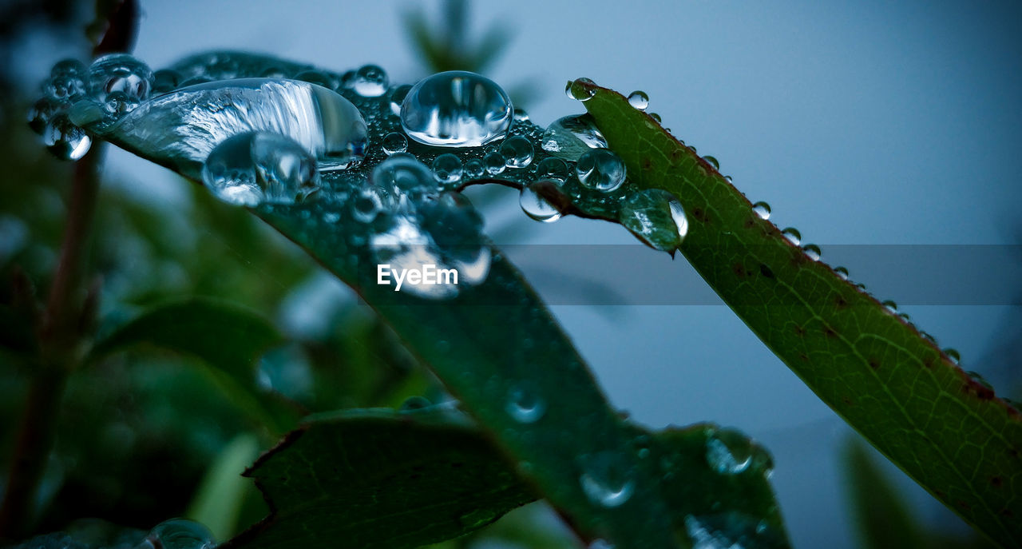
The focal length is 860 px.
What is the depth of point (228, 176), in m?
0.04
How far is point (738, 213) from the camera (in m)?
0.04
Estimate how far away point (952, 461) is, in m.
0.04
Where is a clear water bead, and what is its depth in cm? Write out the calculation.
Pixel: (241, 113)
Edge pixels: (94, 129), (364, 121)
Span in pixels = √((364 - 94)² + (129 - 121)²) = 270 px
True span ≈ 1.3 cm
Distance = focal length × true span / span in pixels = 860 × 1.3 / 270 = 4.1 cm
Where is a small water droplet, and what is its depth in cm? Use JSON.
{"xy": [259, 170], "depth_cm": 3.6}
